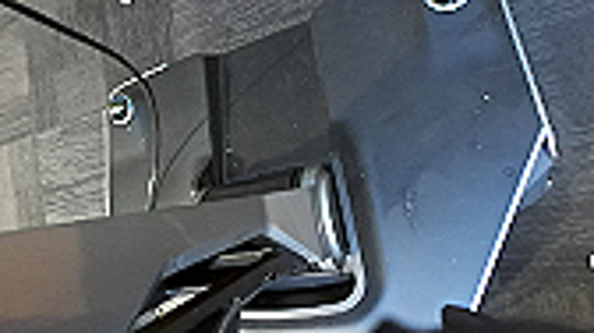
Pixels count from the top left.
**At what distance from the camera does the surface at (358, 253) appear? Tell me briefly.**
The depth at the surface at (358, 253) is 14.1 in.

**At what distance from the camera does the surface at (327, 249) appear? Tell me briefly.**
The depth at the surface at (327, 249) is 12.6 in.

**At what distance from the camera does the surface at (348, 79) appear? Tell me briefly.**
The depth at the surface at (348, 79) is 16.5 in.

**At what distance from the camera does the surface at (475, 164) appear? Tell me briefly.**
The depth at the surface at (475, 164) is 13.8 in.

